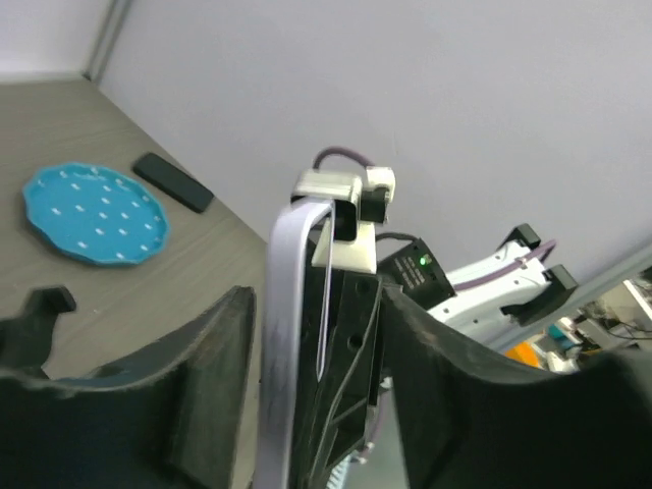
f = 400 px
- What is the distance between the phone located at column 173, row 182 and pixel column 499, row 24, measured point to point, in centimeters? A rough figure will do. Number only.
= 62
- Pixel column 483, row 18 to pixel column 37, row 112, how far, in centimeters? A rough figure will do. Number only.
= 75
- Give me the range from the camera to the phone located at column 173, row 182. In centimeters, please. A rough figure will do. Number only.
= 76
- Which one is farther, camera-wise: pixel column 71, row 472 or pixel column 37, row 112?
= pixel column 37, row 112
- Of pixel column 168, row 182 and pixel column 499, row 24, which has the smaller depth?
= pixel column 499, row 24
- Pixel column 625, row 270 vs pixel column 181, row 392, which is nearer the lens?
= pixel column 181, row 392
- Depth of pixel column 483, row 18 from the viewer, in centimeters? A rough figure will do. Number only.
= 62
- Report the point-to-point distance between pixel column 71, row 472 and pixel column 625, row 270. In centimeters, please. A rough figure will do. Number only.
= 84
